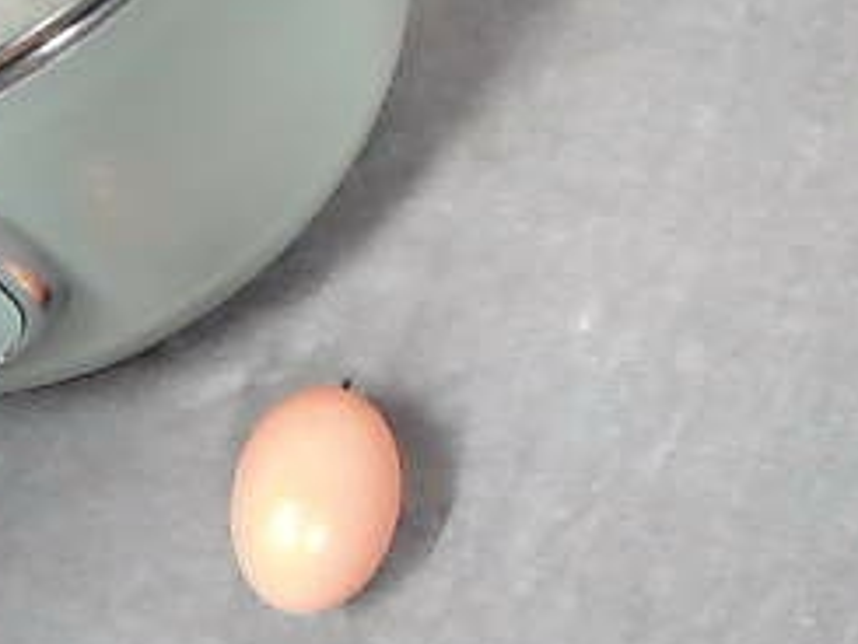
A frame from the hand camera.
**Question:** If this photo were mirrored left to right, would the part of the pot at (211,117) end up on the right half?
**Answer:** Yes

**Question:** Is the claim 'the pot at (211,117) is not on the right side of the photo' correct?
**Answer:** Yes

**Question:** From a fixed spot the same distance from both, which of the pot at (211,117) or the egg at (316,502) would need more zoom to fill the frame?
**Answer:** The egg

